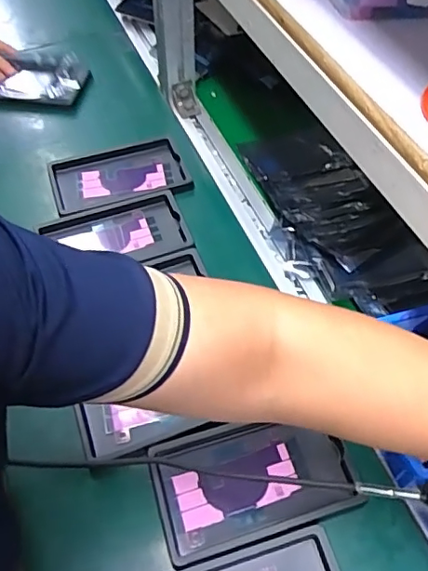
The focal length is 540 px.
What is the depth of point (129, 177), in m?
0.65
